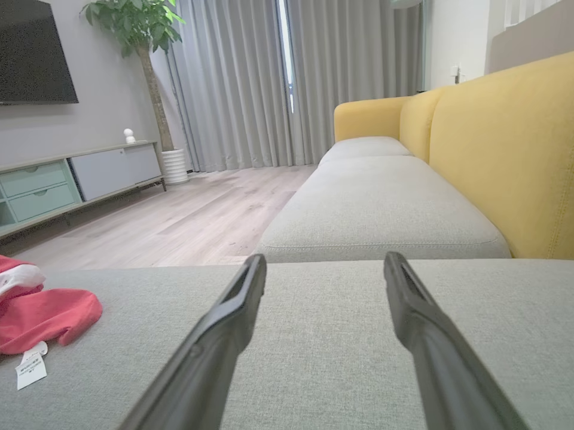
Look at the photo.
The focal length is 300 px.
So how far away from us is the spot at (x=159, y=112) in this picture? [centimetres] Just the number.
330

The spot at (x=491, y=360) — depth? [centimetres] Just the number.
23

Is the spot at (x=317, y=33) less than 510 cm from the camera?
Yes

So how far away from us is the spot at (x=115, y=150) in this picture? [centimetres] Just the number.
255

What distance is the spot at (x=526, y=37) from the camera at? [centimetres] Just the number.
108

